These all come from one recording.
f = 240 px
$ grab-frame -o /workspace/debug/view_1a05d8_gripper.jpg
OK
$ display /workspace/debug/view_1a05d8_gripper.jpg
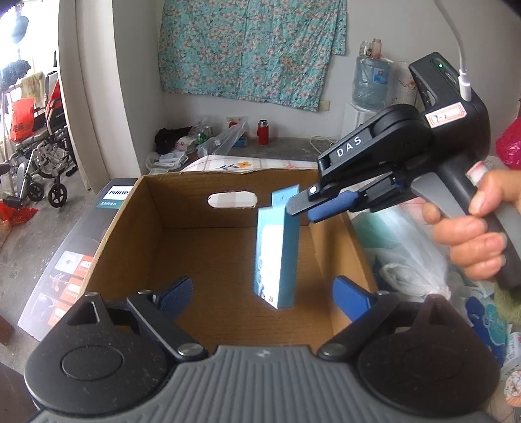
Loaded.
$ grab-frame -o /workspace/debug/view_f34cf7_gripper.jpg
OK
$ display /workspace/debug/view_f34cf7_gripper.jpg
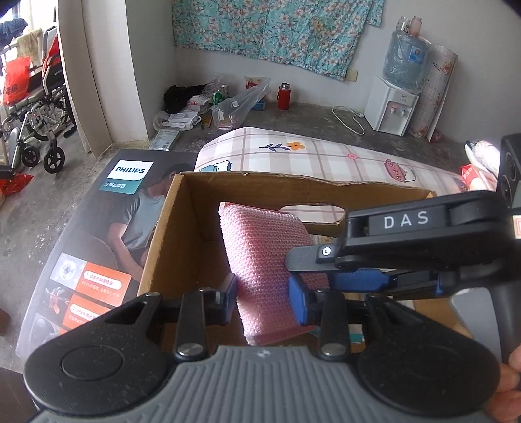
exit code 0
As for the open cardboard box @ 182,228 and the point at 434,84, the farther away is the point at 434,84.
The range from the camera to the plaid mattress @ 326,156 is 465 millimetres.
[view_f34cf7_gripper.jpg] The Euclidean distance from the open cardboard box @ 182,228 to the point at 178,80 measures 1735 millimetres.
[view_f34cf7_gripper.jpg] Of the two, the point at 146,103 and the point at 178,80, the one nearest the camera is the point at 146,103.
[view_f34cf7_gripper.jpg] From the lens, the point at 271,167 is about 432 millimetres away.
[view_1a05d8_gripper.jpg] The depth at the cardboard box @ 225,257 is 362 millimetres.
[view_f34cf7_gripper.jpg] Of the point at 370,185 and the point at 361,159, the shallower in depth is the point at 370,185.
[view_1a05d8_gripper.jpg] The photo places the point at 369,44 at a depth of 1224 millimetres.
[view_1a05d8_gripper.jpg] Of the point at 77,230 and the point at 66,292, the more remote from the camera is the point at 77,230.
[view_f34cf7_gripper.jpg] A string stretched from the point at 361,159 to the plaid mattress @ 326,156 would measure 80 millimetres.
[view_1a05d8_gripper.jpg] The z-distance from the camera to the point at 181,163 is 1551 millimetres.
